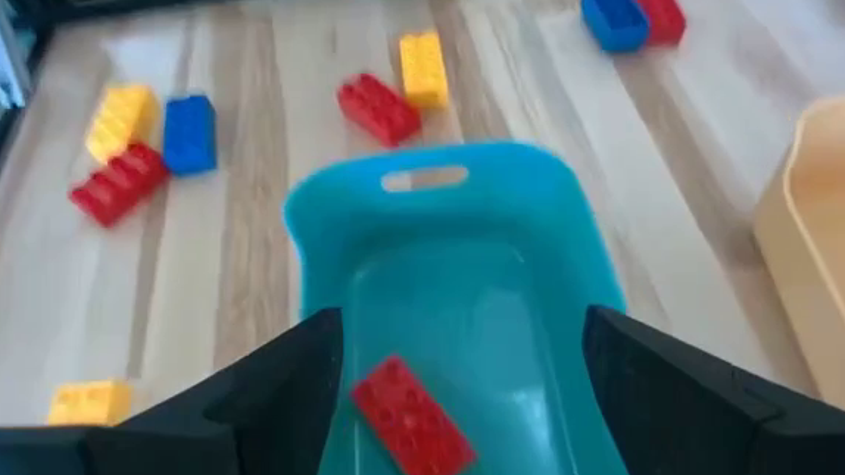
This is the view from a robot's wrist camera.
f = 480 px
(1) If this image were projected onto a see-through screen, is the orange bin at (820, 209) on the left or right for viewers behind the screen?
1) left
2) right
Solution: 1
(2) If this photo were mirrored left to right, would the blue block at (189, 146) end up on the left half?
1) yes
2) no
Solution: 2
